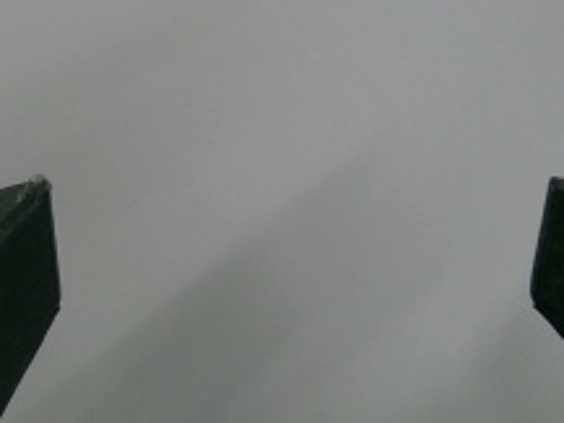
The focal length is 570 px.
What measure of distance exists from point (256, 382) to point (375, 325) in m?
0.03

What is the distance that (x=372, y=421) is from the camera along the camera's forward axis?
0.14 meters

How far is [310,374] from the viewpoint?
143 millimetres

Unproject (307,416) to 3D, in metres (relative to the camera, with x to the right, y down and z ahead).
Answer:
(0.006, 0.049, 0.139)

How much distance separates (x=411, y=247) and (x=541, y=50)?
0.281 ft

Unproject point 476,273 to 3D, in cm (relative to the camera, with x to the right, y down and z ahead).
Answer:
(5.1, 1.6, 15.6)

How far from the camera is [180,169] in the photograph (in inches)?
6.45

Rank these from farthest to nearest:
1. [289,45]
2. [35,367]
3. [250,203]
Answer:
[289,45] → [250,203] → [35,367]

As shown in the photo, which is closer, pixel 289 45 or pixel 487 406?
pixel 487 406

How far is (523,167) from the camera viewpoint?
17.0 cm

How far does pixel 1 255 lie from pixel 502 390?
0.397 ft

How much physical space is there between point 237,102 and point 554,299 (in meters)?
0.11

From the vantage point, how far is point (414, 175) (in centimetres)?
16.7

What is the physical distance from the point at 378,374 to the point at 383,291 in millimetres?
21

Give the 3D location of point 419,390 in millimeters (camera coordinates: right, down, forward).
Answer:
(33, 43, 143)

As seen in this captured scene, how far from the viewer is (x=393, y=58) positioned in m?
0.18

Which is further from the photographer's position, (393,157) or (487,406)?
(393,157)

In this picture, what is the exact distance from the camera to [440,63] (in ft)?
0.60

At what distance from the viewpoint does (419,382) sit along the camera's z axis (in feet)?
0.47

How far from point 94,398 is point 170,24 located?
0.392 ft

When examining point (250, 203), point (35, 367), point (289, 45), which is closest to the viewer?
point (35, 367)

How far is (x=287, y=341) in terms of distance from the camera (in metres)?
0.15
